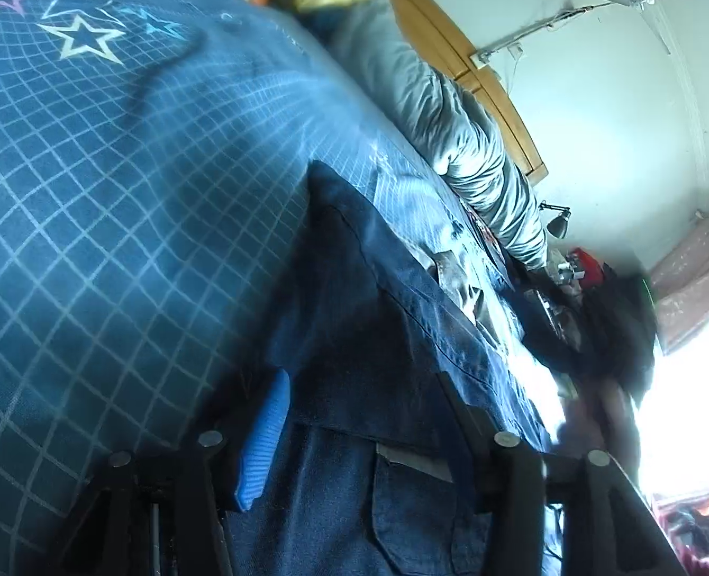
### Is the spot at 290,348 or the spot at 299,534 the nearer one?
the spot at 299,534

### Along the viewing direction, how far away is the spot at 302,564?
3.3 inches

### i need the depth for the spot at 423,476
6.2 inches

### Give me the range from the camera to the spot at 311,343.
5.9 inches

### Is the spot at 511,270 in excess of 30 inches from the lens? (Y/N)
Y

### How far would I have to move to get from the spot at 423,476 to the spot at 511,270 in a straight line?
57.9 inches

### how far away is the spot at 476,138 from the camera in this shot
40.3 inches

